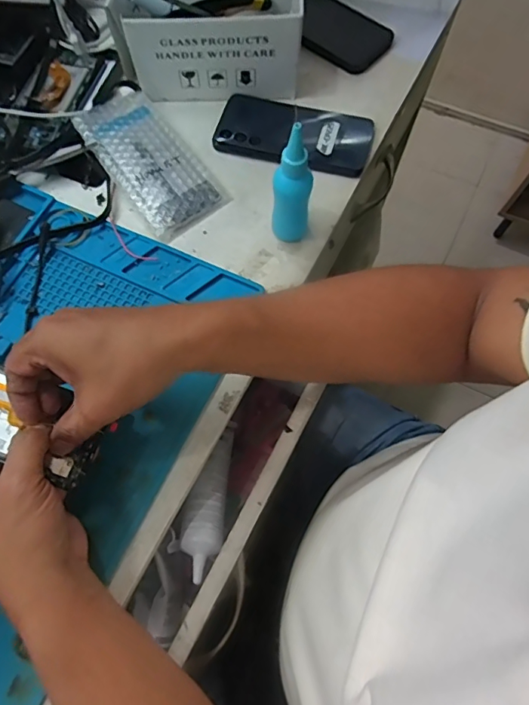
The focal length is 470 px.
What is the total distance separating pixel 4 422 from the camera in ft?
1.118

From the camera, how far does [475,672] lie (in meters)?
0.214

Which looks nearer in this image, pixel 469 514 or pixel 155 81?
pixel 469 514

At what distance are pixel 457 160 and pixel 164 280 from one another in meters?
1.316

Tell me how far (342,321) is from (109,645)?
0.262 meters

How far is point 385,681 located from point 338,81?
0.578 m

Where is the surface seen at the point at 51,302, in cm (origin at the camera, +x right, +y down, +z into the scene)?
(-20.5, -4.8, 44.1)

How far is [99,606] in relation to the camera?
11.87 inches

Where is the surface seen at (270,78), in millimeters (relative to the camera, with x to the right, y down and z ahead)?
(5, -297, 522)

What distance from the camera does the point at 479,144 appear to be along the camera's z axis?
1522 mm

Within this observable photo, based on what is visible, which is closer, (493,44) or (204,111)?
(204,111)

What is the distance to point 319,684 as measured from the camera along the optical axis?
31.1 centimetres

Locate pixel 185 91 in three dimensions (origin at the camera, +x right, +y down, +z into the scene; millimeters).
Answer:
(-91, -294, 535)

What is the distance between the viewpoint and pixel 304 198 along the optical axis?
423 millimetres

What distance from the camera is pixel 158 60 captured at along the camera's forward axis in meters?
0.498

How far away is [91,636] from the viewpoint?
28.4 cm

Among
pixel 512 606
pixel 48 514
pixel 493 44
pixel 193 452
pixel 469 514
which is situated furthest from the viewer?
pixel 493 44

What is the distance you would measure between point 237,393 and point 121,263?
17.5cm

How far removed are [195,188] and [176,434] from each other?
0.843ft

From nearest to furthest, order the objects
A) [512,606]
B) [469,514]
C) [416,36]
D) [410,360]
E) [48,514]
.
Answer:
[512,606], [469,514], [48,514], [410,360], [416,36]

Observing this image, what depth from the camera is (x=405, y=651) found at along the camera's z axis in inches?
9.90

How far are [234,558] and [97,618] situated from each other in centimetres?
12.2

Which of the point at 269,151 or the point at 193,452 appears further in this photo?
the point at 269,151
